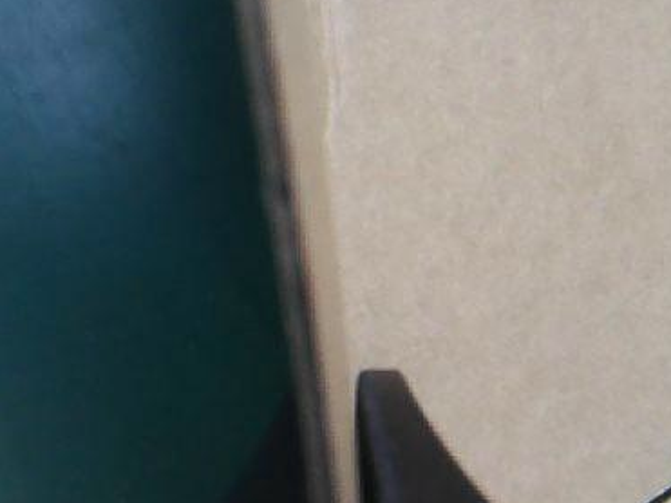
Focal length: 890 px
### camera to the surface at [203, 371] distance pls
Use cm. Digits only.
24.6

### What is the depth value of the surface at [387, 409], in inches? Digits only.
4.1

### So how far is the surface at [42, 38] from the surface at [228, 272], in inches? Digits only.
3.0

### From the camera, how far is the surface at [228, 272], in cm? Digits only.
24.4

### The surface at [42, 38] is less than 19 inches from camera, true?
yes

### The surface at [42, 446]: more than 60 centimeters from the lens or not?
no

